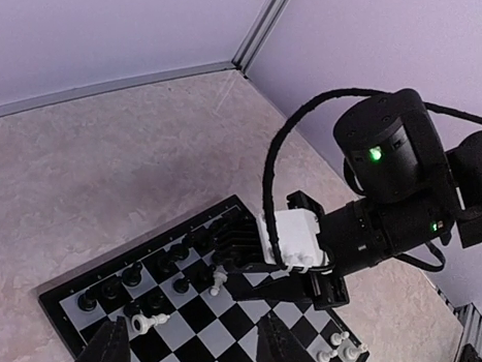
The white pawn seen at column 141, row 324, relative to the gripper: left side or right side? Left.
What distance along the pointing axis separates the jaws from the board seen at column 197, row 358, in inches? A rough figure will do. ~5 in.
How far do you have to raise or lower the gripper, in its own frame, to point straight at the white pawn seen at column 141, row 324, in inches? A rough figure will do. Down 7 in.
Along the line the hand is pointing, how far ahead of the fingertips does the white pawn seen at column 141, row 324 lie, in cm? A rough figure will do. ~14 cm.
